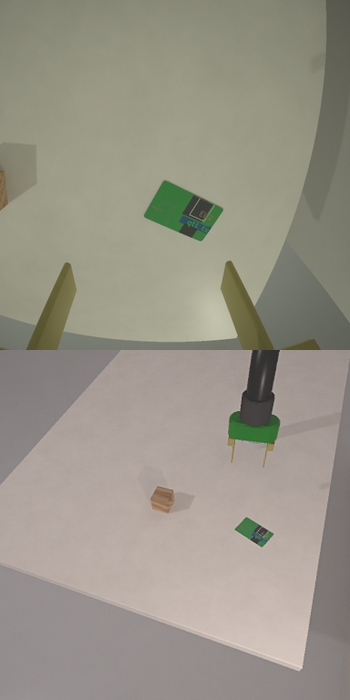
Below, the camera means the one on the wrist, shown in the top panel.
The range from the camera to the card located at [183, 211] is 0.287 m.
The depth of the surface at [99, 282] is 0.314 m.
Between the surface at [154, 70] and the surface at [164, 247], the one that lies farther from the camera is the surface at [164, 247].
